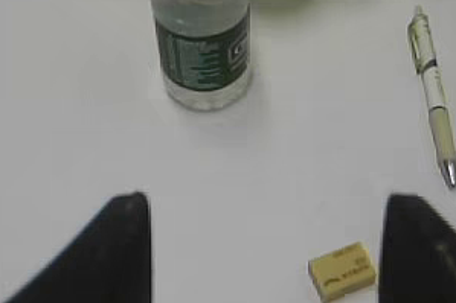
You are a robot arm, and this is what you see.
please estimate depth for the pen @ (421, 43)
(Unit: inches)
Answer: 20.4
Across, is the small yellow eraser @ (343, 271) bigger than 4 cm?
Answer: No.
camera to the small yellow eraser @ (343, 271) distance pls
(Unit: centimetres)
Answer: 40.6
